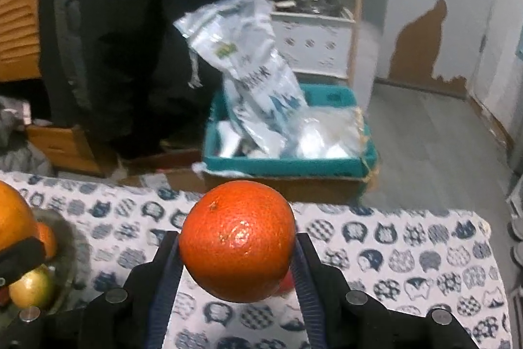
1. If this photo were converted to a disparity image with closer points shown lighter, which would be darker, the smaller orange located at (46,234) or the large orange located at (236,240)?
the smaller orange
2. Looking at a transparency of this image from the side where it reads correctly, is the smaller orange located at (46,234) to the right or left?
left
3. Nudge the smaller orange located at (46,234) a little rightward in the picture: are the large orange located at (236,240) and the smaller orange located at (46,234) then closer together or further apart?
closer together
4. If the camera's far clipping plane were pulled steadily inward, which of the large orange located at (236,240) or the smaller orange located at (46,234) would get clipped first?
the smaller orange
